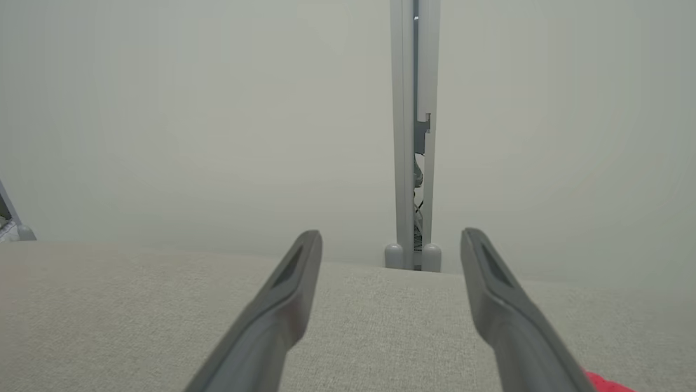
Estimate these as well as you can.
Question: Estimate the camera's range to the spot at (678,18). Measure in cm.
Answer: 42.4

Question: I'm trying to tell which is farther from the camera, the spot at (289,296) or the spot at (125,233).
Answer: spot at (125,233)

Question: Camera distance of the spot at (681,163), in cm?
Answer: 48.4

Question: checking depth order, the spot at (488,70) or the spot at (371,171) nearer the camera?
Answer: spot at (488,70)

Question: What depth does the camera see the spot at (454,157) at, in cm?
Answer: 59.8

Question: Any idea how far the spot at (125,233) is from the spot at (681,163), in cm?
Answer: 113.9

